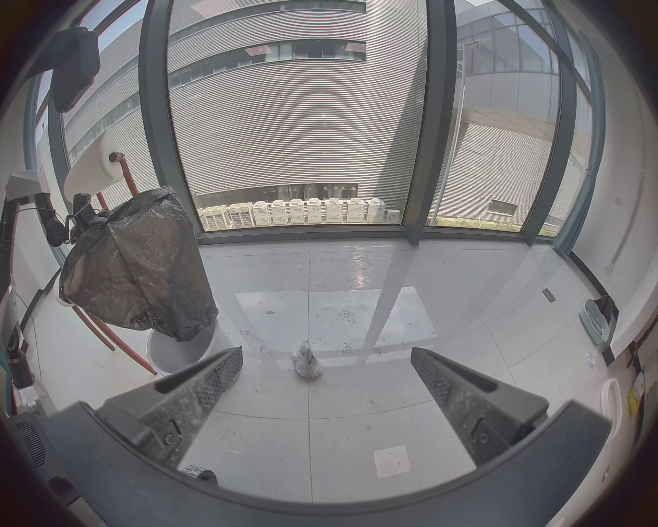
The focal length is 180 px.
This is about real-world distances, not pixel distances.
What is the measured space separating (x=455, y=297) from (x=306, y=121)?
3.891ft

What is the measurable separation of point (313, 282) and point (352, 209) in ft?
1.865

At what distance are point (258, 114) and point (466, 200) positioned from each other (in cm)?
148.1

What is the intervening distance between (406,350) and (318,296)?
0.422m

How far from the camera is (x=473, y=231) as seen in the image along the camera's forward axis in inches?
46.00

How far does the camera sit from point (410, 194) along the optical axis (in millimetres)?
1047

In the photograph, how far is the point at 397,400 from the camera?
45.4 cm

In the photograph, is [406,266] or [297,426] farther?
[406,266]

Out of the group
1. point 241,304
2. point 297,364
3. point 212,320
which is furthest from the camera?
point 241,304

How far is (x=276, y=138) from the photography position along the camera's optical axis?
32.72 inches

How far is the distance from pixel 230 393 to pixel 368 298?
2.127ft

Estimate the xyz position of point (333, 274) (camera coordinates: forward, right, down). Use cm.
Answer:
(89.6, 2.5, 5.0)

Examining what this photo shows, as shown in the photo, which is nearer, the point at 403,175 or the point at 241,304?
the point at 241,304

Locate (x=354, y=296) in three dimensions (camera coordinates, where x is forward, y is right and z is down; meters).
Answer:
(0.784, 0.117, 0.145)

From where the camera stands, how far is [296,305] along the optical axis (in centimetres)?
74.3

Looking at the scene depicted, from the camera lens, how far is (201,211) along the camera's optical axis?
1.041 meters

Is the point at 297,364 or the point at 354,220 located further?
the point at 354,220

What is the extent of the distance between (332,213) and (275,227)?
391 millimetres

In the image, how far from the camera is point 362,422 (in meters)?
0.409

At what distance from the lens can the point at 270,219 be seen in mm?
1132

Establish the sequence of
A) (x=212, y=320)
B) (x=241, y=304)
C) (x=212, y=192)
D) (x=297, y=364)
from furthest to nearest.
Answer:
(x=212, y=192)
(x=241, y=304)
(x=297, y=364)
(x=212, y=320)

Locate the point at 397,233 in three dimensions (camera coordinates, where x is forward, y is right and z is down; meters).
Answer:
(1.149, 0.467, -0.206)

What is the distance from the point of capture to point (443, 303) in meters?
0.740
